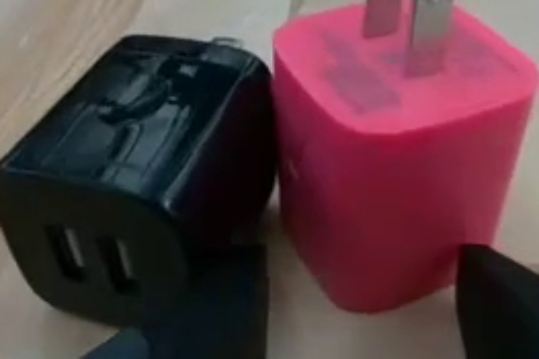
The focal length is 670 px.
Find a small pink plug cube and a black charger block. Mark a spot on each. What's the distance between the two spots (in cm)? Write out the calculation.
Small pink plug cube: pixel (402, 165), depth ≈ 8.9 cm
Black charger block: pixel (134, 179), depth ≈ 8.8 cm
Gap in the image plane ≈ 3.6 cm
Depth gap = 8.9 - 8.8 = 0.1 cm
Distance = sqrt(gap in the image plane^2 + depth gap^2) = sqrt(3.6^2 + 0.1^2) = 3.6 cm
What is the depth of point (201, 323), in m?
0.076
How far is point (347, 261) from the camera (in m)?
0.103
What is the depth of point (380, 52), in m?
0.099
